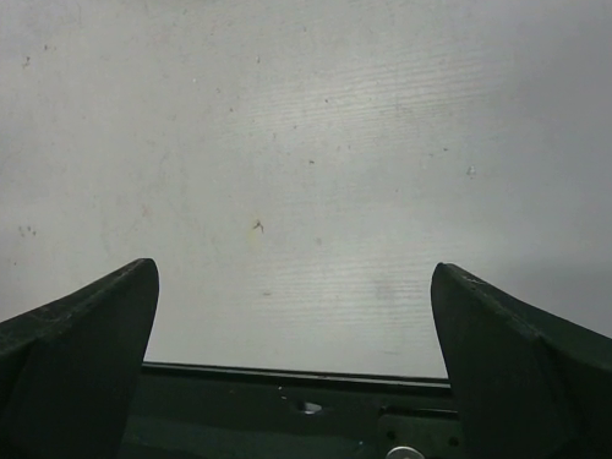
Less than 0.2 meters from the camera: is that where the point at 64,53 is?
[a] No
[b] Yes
[a] No
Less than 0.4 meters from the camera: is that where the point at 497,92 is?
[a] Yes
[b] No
[a] Yes
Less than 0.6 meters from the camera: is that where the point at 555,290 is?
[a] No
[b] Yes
[b] Yes
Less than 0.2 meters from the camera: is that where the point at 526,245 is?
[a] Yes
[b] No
[b] No
